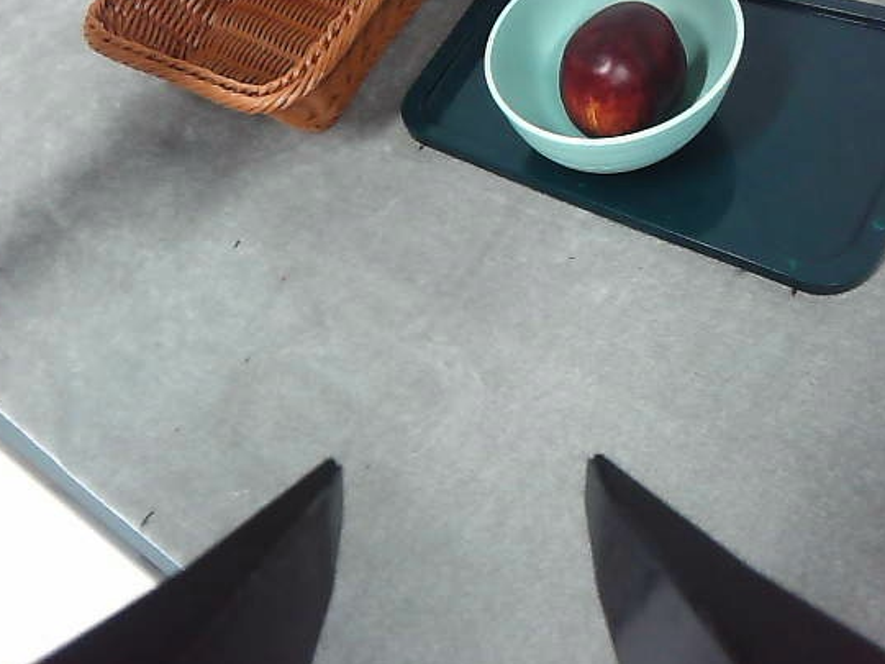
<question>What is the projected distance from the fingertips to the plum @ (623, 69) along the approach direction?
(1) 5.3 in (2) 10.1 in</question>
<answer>2</answer>
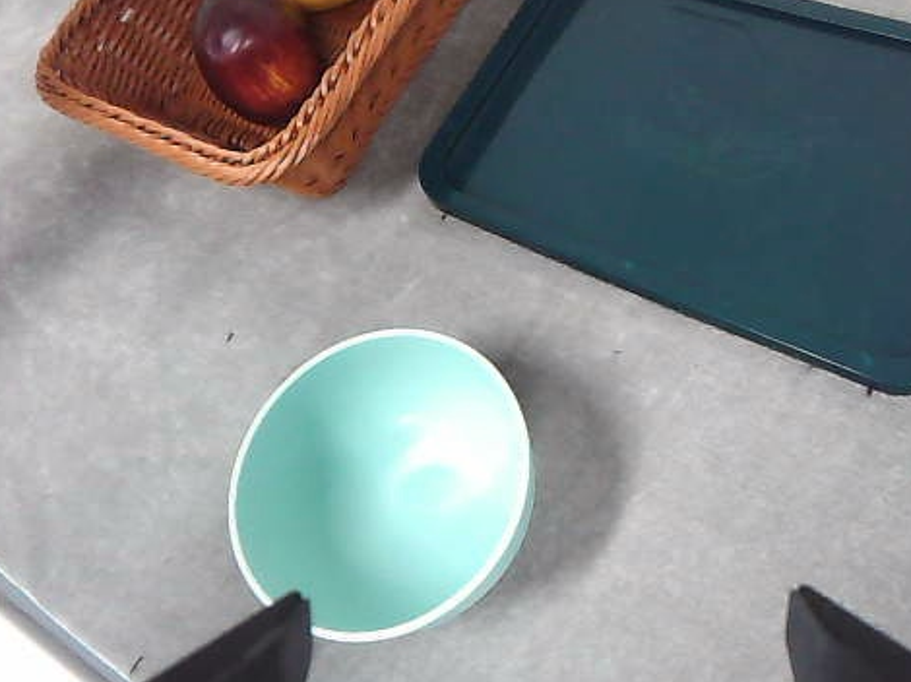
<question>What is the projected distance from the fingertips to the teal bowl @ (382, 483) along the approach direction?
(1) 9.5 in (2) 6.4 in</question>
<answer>1</answer>
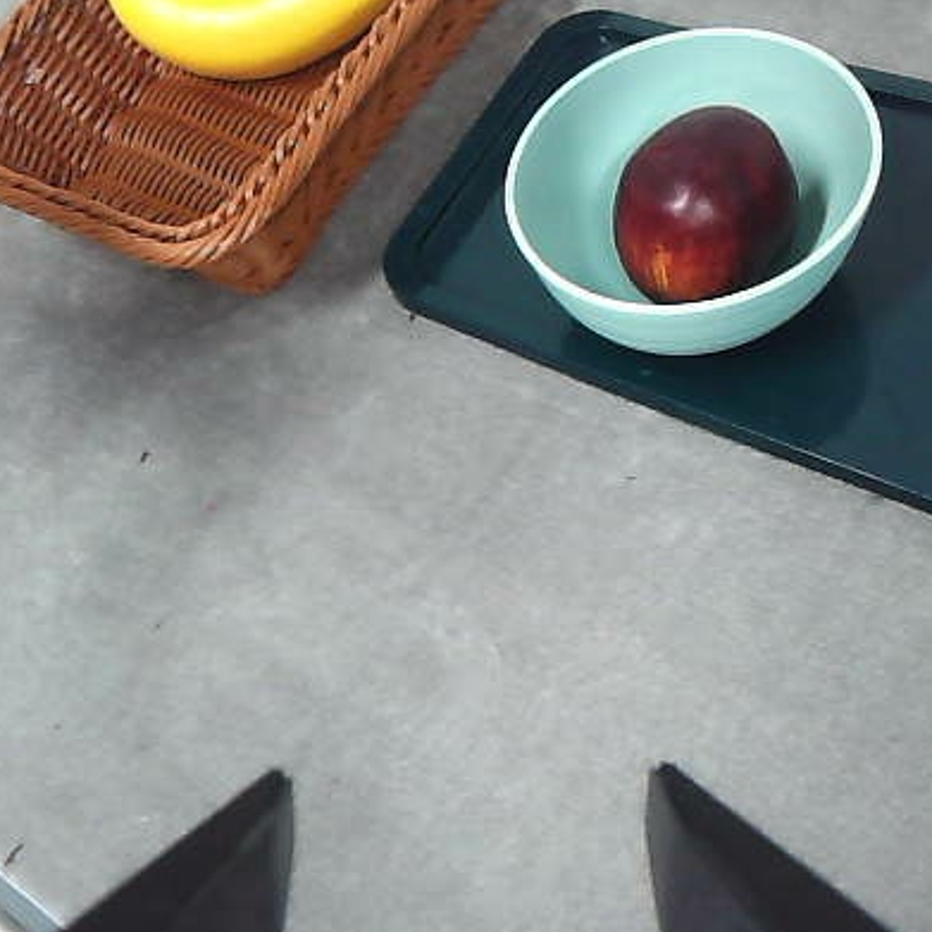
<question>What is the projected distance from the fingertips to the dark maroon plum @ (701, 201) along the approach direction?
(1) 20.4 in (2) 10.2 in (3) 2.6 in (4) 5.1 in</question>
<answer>2</answer>
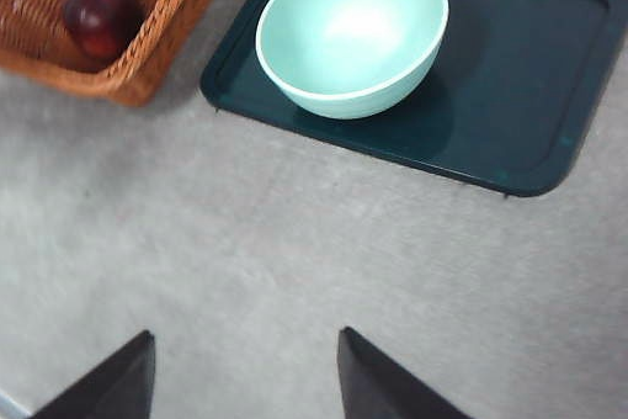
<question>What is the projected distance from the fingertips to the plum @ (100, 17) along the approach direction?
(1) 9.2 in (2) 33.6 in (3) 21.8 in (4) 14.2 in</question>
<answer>4</answer>
